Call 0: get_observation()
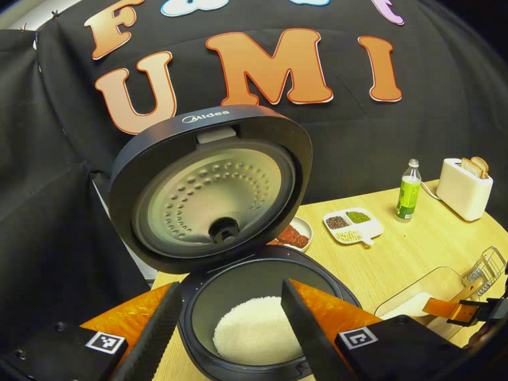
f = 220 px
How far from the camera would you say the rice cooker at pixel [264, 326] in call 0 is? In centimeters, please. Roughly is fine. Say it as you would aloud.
Thirty centimetres.

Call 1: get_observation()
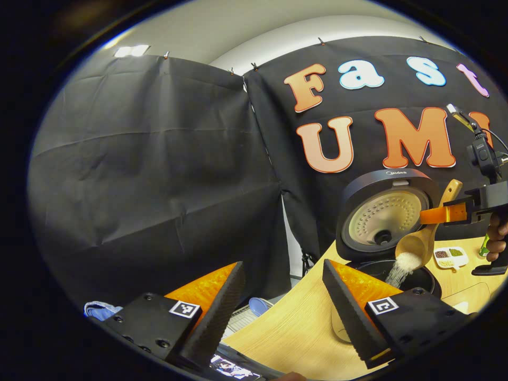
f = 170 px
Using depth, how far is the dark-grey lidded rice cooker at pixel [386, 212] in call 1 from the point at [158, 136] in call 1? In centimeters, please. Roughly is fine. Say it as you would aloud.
Seventy-three centimetres.

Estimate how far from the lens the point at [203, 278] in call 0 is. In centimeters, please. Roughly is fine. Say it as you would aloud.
Thirty centimetres.

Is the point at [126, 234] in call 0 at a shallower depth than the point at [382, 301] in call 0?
Yes.

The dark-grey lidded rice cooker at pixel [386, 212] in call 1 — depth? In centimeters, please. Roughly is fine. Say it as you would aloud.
Twenty-six centimetres.

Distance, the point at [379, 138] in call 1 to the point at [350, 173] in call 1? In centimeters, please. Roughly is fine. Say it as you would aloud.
Twenty-five centimetres.

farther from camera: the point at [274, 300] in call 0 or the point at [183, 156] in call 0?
The point at [274, 300] in call 0.

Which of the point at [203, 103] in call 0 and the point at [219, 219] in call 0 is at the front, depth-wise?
The point at [219, 219] in call 0.

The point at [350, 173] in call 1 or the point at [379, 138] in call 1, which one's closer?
The point at [379, 138] in call 1.

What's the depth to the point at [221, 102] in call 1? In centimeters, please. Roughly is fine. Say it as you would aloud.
Eighty-three centimetres.

